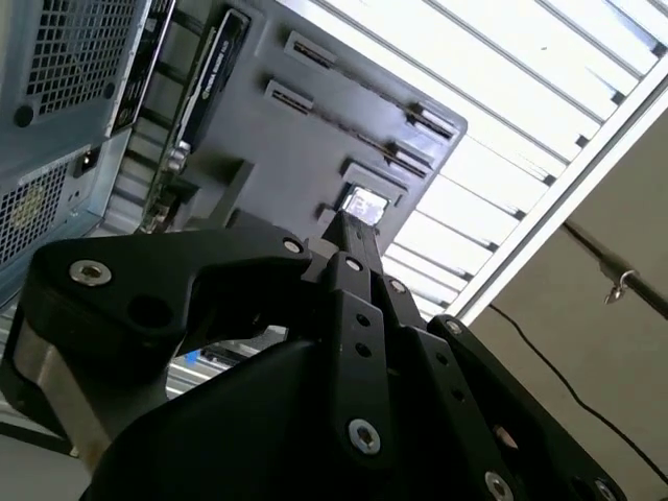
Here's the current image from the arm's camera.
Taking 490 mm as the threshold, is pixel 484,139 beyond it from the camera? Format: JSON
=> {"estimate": false}
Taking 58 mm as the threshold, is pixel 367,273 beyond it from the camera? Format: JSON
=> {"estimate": true}
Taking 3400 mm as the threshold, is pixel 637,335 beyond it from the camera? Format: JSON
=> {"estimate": false}
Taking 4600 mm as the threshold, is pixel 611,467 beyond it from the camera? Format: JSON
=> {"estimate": false}
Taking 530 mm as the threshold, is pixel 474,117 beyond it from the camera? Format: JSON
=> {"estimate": false}
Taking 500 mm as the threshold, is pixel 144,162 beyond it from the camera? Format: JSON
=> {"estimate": false}
